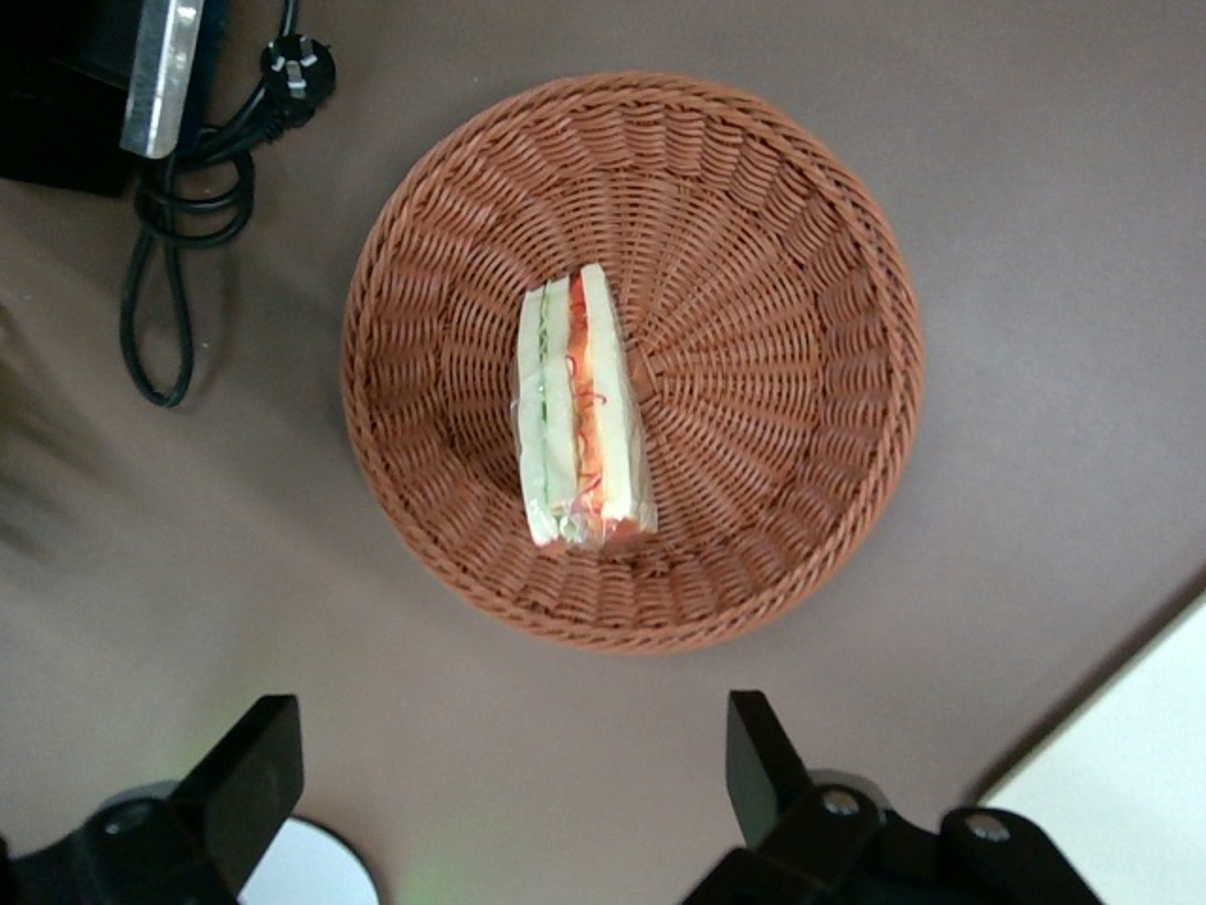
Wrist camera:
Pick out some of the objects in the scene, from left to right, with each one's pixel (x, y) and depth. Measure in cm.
- black power cable: [298, 72]; 37.7 cm
- wrapped sandwich: [585, 477]; 31.7 cm
- brown wicker basket: [767, 308]; 38.7 cm

